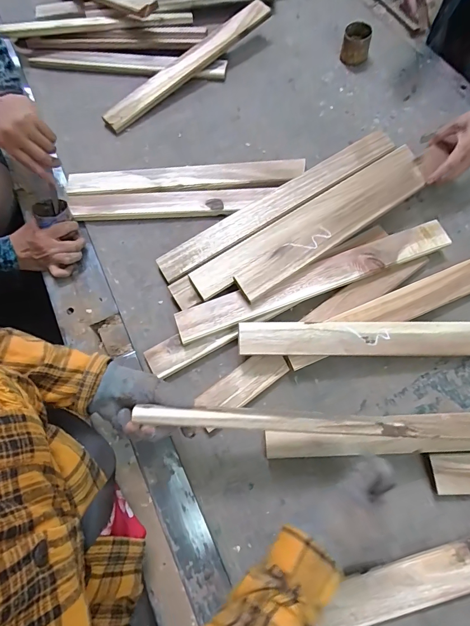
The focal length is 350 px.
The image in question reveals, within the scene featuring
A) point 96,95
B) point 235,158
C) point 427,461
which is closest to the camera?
point 427,461

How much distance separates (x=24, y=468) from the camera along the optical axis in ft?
0.627

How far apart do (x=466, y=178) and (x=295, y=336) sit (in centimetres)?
46.5

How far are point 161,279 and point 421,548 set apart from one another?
1.755 feet

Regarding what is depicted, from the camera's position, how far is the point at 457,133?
0.588 meters

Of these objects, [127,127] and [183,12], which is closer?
[127,127]

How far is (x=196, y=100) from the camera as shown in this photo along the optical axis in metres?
0.775

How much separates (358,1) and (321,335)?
2.992ft

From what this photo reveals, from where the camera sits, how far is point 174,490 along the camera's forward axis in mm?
487

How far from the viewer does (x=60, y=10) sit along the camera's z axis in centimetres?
88.0

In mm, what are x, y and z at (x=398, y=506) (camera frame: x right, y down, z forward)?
(221, 262, 479)

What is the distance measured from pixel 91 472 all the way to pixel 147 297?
28.7 cm

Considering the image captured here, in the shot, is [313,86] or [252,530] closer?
[252,530]

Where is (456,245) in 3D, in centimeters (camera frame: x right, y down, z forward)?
(38.0, -11.6, 60.9)

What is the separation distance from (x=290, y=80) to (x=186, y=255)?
51.1cm

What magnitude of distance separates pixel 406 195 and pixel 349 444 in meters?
0.411

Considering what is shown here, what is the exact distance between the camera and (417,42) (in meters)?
0.830

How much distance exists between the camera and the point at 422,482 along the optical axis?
1.586ft

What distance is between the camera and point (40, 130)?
1.680 feet

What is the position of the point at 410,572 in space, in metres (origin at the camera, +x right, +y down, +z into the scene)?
(0.217, 0.320, 0.438)

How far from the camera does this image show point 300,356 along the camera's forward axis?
0.519m

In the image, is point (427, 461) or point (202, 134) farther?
point (202, 134)

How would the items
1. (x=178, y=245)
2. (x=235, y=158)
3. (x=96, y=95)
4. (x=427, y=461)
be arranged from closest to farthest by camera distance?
1. (x=427, y=461)
2. (x=178, y=245)
3. (x=235, y=158)
4. (x=96, y=95)
